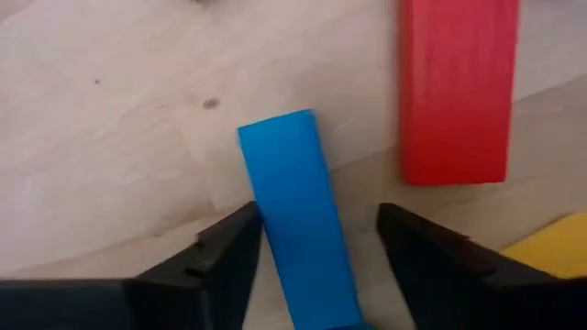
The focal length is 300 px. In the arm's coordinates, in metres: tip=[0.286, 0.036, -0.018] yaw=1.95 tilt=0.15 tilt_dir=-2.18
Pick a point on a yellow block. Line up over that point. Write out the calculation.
Yellow block: pixel (550, 257)
Going straight down, the gripper lands at: (323, 219)
Error right in the image ≈ 0.070 m
Error up in the image ≈ -0.004 m
Image right, in the arm's axes = (cos(yaw), sin(yaw)) = (cos(1.95), sin(1.95)) = (-0.370, 0.929)
Image up, in the arm's axes = (-sin(yaw), cos(yaw)) = (-0.929, -0.370)
Move = error right * image right + error up * image up = 0.070 * (-0.370, 0.929) + (-0.004) * (-0.929, -0.370) = (-0.022, 0.067) m
New position = tip + move = (0.286, 0.036) + (-0.022, 0.067) = (0.264, 0.103) m
Length of the move = sqrt((-0.022)^2 + 0.067^2) = 0.071 m
Lined up before the move (within 0.02 m)? 0.071 >= 0.02, so no
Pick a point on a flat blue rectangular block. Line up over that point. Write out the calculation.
Flat blue rectangular block: pixel (300, 220)
Going straight down, the gripper lands at: (323, 219)
Error right in the image ≈ -0.007 m
Error up in the image ≈ 0.009 m
Image right, in the arm's axes = (cos(yaw), sin(yaw)) = (cos(1.95), sin(1.95)) = (-0.370, 0.929)
Image up, in the arm's axes = (-sin(yaw), cos(yaw)) = (-0.929, -0.370)
Move = error right * image right + error up * image up = -0.007 * (-0.370, 0.929) + 0.009 * (-0.929, -0.370) = (-0.006, -0.010) m
New position = tip + move = (0.286, 0.036) + (-0.006, -0.010) = (0.280, 0.026) m
Length of the move = sqrt((-0.006)^2 + (-0.010)^2) = 0.012 m
Lined up before the move (within 0.02 m)? 0.012 < 0.02, so yes
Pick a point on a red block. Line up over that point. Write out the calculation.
Red block: pixel (455, 87)
Going straight down, the gripper lands at: (323, 219)
Error right in the image ≈ 0.032 m
Error up in the image ≈ 0.046 m
Image right, in the arm's axes = (cos(yaw), sin(yaw)) = (cos(1.95), sin(1.95)) = (-0.370, 0.929)
Image up, in the arm's axes = (-sin(yaw), cos(yaw)) = (-0.929, -0.370)
Move = error right * image right + error up * image up = 0.032 * (-0.370, 0.929) + 0.046 * (-0.929, -0.370) = (-0.055, 0.013) m
New position = tip + move = (0.286, 0.036) + (-0.055, 0.013) = (0.231, 0.049) m
Length of the move = sqrt((-0.055)^2 + 0.013^2) = 0.057 m
Lined up before the move (within 0.02 m)? 0.057 >= 0.02, so no
